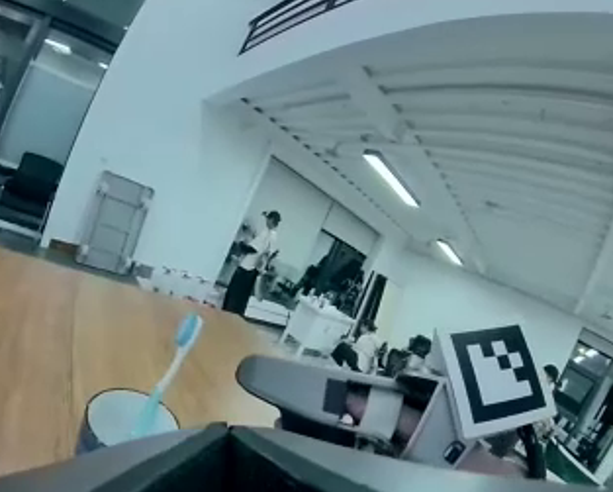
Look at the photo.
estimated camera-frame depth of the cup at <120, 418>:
6in
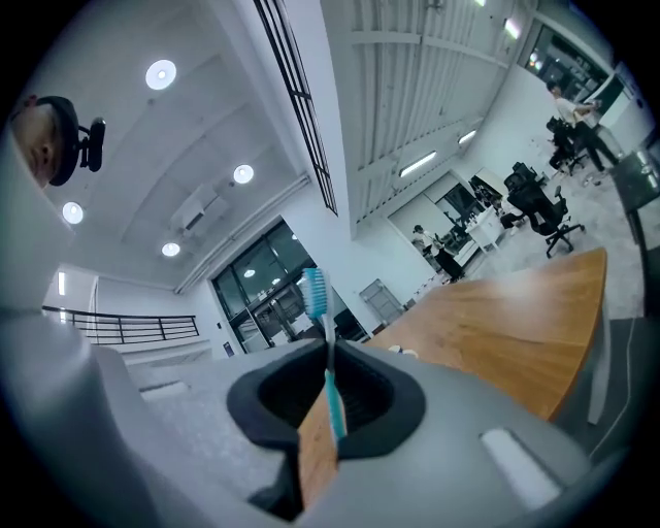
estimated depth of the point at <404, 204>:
169in
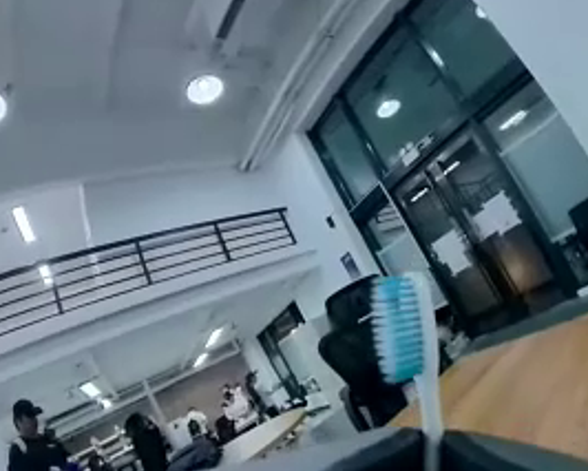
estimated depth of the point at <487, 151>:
137in
